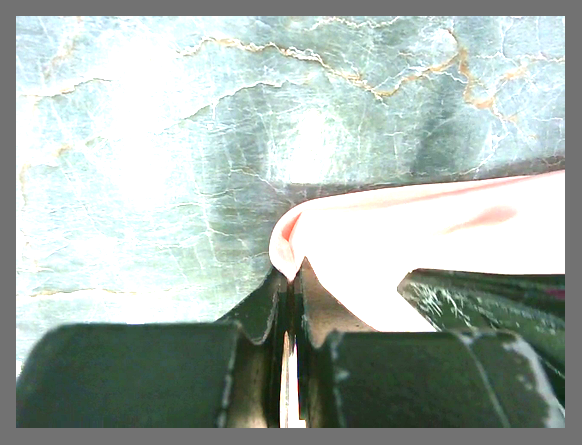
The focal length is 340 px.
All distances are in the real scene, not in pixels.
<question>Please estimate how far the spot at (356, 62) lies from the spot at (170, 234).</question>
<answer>About 105 millimeters apart.</answer>
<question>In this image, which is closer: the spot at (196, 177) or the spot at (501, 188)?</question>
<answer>Pretty sure it's the spot at (196, 177).</answer>
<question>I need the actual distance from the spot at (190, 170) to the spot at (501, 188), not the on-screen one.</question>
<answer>They're about 148 millimeters apart.</answer>
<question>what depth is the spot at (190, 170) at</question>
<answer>Depth: 136 millimeters.</answer>
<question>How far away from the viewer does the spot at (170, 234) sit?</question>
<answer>It's about 147 millimeters away.</answer>
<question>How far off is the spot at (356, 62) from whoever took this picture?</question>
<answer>Depth: 130 millimeters.</answer>
